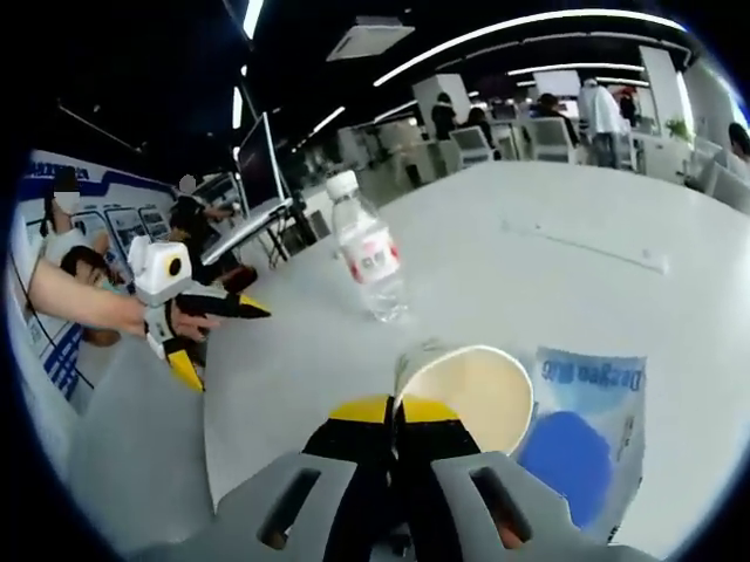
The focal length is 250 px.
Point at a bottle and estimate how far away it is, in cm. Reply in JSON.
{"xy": [360, 231], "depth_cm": 23.7}
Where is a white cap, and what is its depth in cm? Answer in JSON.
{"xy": [342, 184], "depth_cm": 22.0}
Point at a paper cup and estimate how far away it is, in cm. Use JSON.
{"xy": [477, 381], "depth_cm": 10.7}
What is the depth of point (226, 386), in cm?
28.7
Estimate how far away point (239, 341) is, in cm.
38.2
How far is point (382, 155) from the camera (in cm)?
458.5
